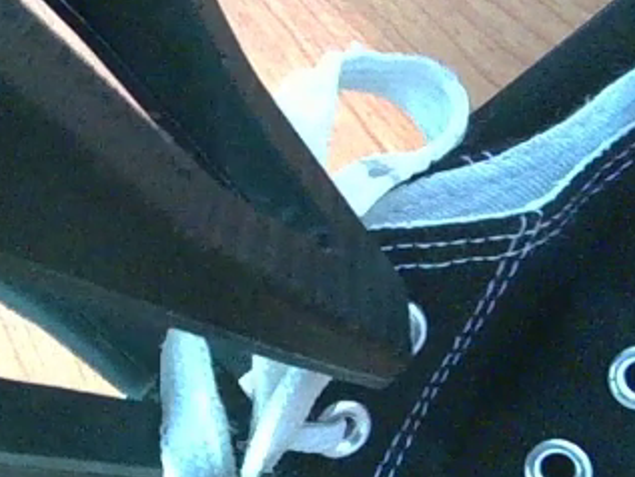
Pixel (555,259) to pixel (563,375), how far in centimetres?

2cm

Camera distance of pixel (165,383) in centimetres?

11cm

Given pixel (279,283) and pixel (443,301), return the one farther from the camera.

pixel (443,301)

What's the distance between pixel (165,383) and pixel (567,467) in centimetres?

6cm

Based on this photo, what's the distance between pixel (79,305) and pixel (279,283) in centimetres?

5cm

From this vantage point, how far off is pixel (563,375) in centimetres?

12cm

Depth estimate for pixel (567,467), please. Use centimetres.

12cm

